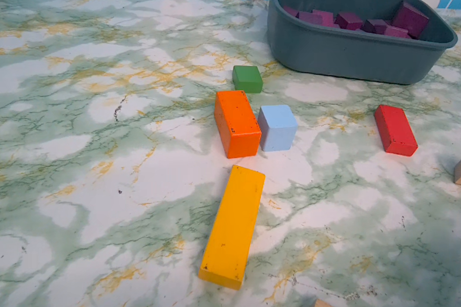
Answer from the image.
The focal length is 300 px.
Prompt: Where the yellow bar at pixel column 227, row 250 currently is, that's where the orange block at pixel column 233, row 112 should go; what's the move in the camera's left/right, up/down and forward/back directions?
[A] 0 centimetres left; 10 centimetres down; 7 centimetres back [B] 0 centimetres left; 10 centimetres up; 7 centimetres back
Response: A

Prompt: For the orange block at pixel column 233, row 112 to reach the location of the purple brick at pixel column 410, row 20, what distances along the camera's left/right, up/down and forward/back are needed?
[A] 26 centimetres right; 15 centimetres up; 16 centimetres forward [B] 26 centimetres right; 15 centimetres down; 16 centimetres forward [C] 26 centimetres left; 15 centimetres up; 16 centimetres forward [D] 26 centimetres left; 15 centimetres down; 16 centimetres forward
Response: A

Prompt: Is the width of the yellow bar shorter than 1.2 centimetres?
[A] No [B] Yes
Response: A

